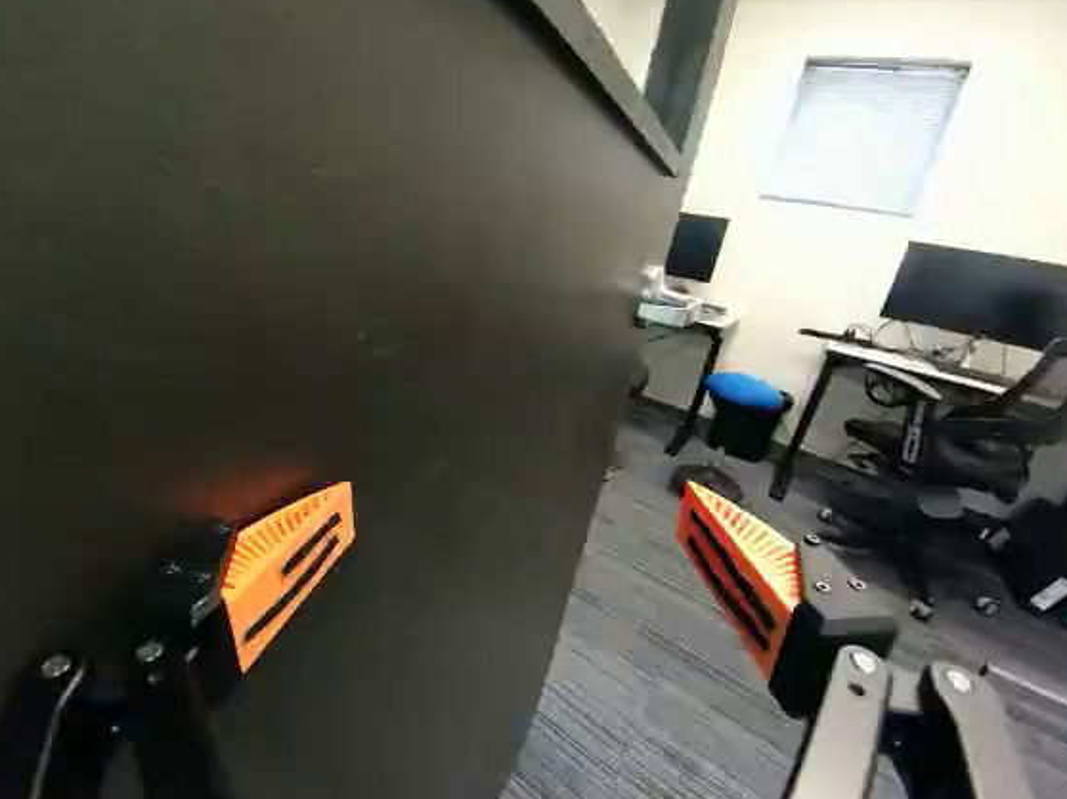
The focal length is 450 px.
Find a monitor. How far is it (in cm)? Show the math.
Pixel: (1008, 299)
Edge pixels: (983, 336), (997, 255)
Span in the image = √((997 − 983)² + (336 − 255)²) = 82 px
Real span ≈ 35.3 cm
Distance = focal length × real span ÷ span in the image = 450 × 35.3 ÷ 82 = 193.7 cm
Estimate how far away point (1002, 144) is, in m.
1.982
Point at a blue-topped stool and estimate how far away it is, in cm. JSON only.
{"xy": [737, 404], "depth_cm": 190.9}
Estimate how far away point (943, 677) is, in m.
0.099
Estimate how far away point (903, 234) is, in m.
2.245
